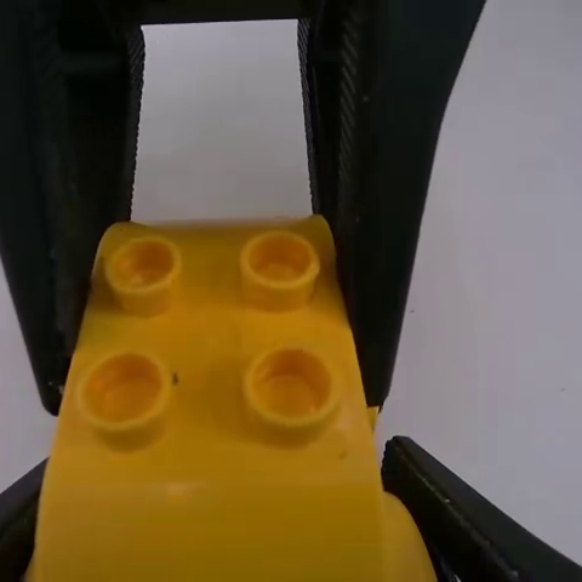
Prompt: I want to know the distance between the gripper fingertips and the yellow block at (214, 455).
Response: Around 5.0 centimeters to the yellow block at (214, 455).

